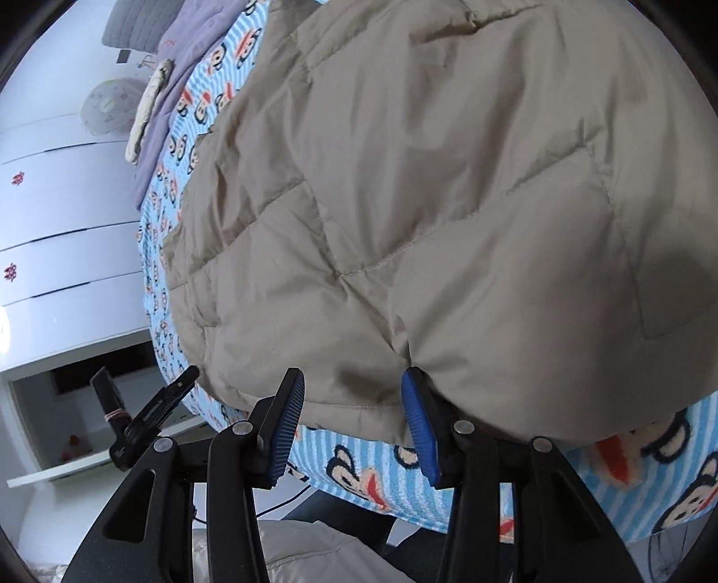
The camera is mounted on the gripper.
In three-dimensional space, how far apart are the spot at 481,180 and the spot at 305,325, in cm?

10.6 centimetres

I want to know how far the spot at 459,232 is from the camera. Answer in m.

0.085 metres

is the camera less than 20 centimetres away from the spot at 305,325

yes

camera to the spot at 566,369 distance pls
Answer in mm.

62 millimetres

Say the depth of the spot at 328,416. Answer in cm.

15.9 centimetres

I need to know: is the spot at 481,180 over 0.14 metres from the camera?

no

